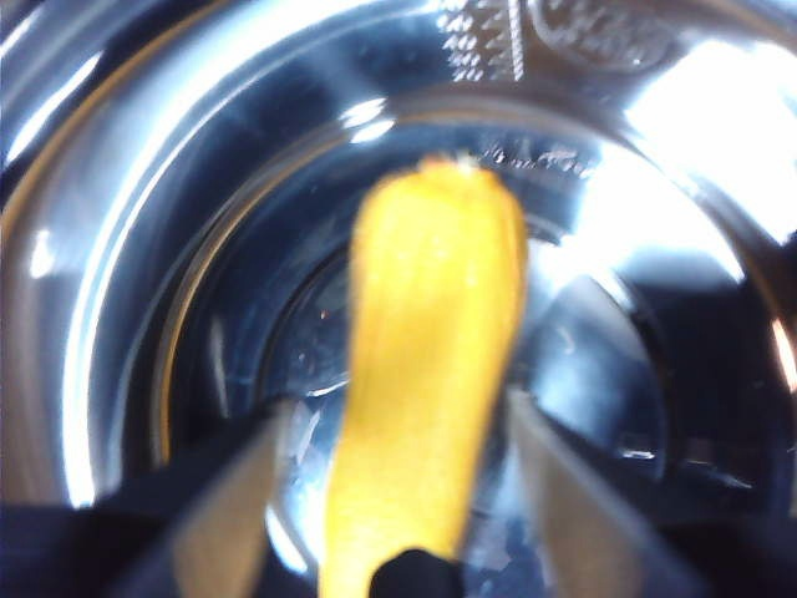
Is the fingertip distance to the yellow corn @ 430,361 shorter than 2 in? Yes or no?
yes

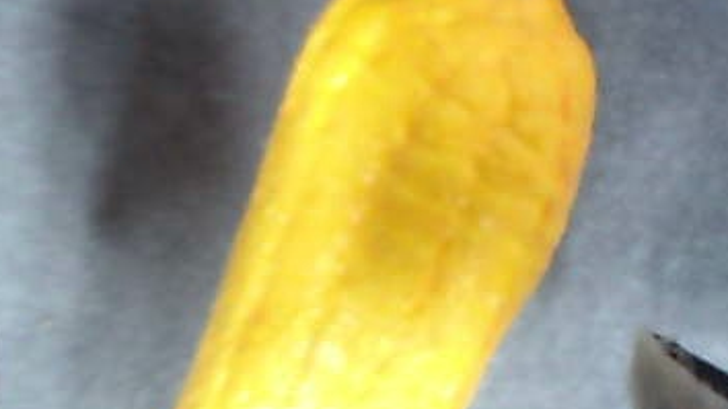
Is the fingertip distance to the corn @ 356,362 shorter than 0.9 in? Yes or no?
yes

